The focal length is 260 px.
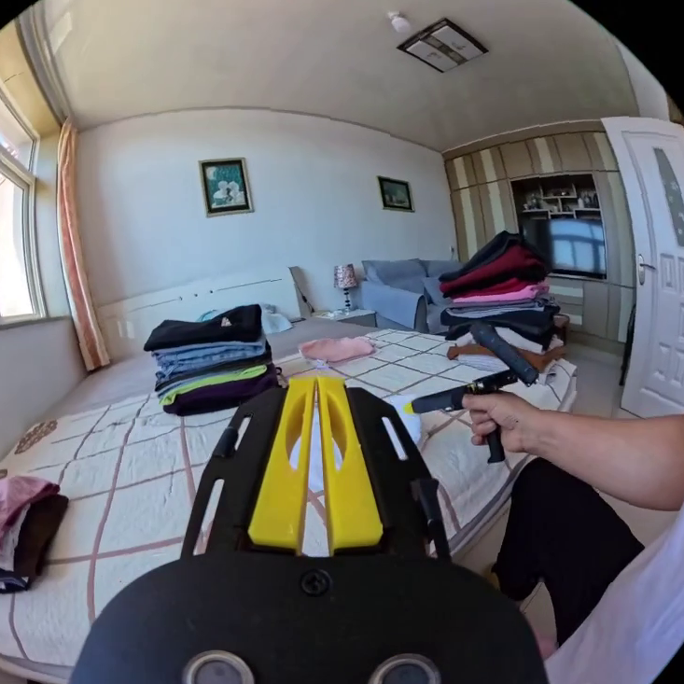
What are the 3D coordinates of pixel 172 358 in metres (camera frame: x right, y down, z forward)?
(-0.496, 0.037, 0.664)

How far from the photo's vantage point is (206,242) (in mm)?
2098

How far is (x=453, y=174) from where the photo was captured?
143.36 inches

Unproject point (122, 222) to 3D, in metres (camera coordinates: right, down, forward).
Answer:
(-1.837, -1.139, 1.654)

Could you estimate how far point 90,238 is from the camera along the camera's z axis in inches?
59.07

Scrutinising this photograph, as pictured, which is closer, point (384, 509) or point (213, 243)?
point (384, 509)

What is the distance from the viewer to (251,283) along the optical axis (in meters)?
2.32

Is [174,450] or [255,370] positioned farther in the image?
[255,370]

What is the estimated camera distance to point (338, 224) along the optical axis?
9.116 feet

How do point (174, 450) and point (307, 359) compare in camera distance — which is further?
point (307, 359)

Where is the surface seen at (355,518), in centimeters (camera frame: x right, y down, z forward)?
(0.5, 4.7, 6.0)

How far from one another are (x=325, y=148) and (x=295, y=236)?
120.2cm

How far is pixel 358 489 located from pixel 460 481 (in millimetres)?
415

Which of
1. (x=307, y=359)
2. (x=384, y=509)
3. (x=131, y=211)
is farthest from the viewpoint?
(x=131, y=211)

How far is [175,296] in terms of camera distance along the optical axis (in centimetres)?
198.2

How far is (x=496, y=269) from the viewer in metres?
0.68

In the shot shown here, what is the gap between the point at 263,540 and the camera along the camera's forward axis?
5.2 centimetres

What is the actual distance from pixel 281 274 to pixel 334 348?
163.0 centimetres

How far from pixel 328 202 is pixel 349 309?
1.21m

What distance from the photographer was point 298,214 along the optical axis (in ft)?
8.30

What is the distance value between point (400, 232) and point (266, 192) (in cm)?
175.0

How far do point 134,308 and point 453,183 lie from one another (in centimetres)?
463.1

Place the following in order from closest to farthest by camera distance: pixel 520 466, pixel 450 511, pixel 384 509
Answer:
pixel 384 509 → pixel 450 511 → pixel 520 466
